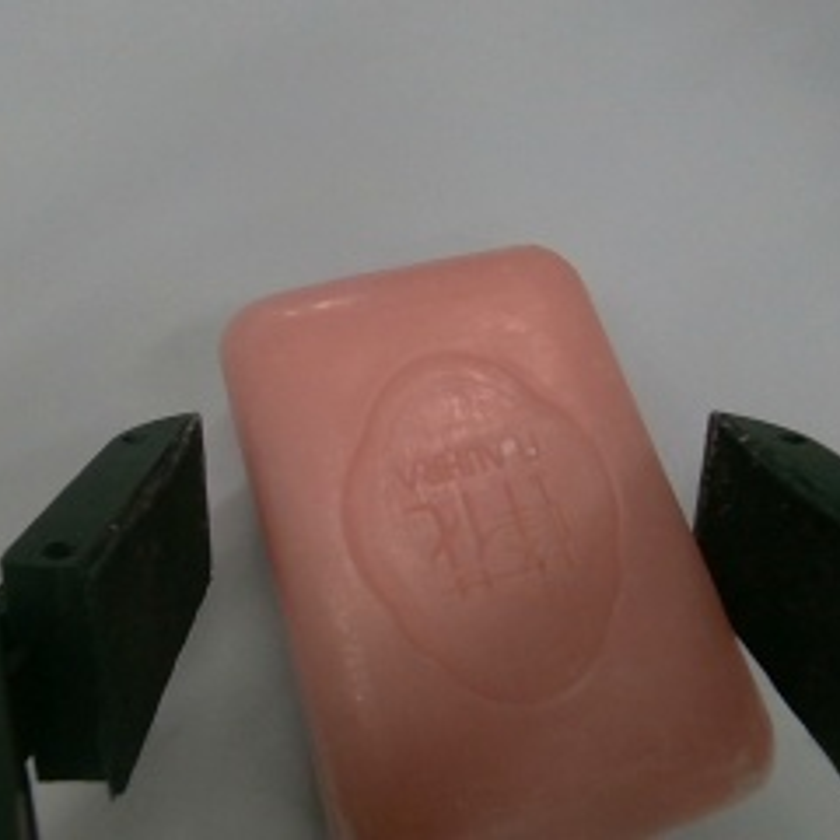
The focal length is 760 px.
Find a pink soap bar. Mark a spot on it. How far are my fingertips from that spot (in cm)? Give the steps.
Where the fingertips would meet: at (436, 470), depth ≈ 11.4 cm
Pink soap bar: at (533, 705), depth ≈ 8.5 cm
Ahead = object depth - fingertip depth = 8.5 - 11.4 = -2.9 cm
Right of the fingertips ≈ 0.9 cm
Down from the fingertips ≈ 2.4 cm
Straight-line distance = √(ahead² + right² + down²) = √((-2.9)² + 0.9² + 2.4²) = 3.9 cm
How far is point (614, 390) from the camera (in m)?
0.101
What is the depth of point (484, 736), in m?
0.084
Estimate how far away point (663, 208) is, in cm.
14.4
